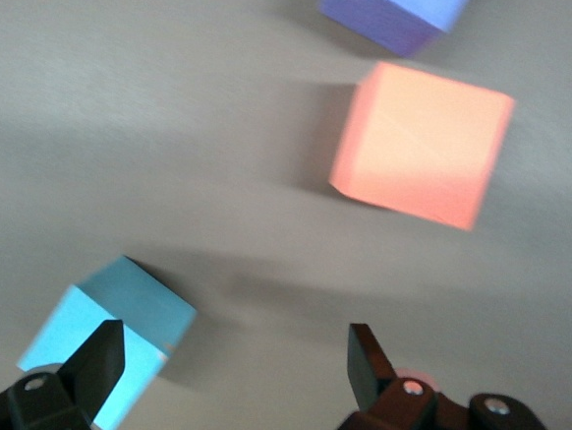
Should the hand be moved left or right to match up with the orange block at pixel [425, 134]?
Right.
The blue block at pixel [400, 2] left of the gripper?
No.
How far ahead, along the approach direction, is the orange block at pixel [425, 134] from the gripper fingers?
Approximately 0.014 metres.
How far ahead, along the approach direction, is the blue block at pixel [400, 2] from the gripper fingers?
Approximately 0.013 metres.
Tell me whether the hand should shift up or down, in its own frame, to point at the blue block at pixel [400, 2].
Up.
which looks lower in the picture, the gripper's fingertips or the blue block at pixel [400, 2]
The gripper's fingertips.
